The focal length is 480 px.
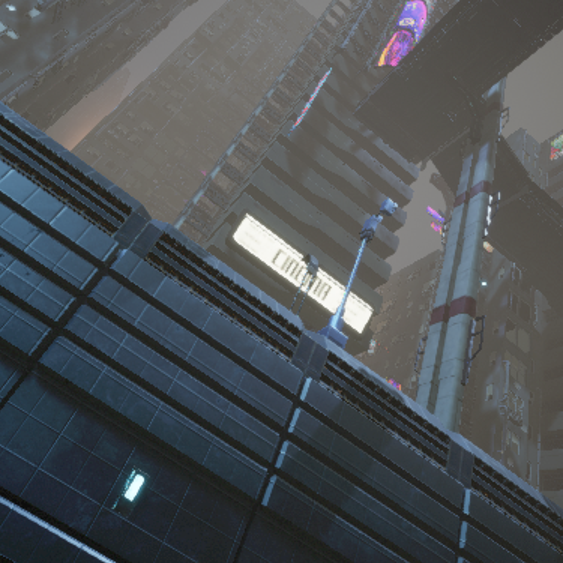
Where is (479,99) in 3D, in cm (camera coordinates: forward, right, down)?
(3526, 1354, -1272)

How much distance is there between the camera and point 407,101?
37.5 metres

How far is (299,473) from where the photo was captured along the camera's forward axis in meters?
12.0

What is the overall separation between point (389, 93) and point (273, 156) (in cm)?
1088

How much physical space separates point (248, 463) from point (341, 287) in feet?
67.3

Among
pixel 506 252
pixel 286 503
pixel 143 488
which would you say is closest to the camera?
pixel 143 488

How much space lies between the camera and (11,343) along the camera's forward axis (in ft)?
30.9

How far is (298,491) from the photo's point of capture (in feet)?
38.6

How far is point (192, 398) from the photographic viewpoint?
11.2 m

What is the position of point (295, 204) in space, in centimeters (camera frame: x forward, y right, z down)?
(3296, 73, -526)

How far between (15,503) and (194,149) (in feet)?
203

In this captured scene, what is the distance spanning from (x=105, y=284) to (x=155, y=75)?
66.9m

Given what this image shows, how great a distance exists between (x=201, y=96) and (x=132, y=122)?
1447cm

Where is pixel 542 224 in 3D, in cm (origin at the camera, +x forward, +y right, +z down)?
(3831, 1910, -431)

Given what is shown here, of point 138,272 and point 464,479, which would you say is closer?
point 138,272

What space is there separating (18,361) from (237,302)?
6.13 m

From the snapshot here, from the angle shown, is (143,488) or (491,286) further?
(491,286)

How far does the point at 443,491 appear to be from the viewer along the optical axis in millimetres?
14295

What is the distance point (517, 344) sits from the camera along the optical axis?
3933 centimetres

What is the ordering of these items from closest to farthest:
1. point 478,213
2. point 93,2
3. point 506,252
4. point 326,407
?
point 326,407
point 478,213
point 93,2
point 506,252

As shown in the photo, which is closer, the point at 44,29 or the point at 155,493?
the point at 155,493

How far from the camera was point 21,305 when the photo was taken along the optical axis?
32.5 feet

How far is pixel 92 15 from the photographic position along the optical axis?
109 ft
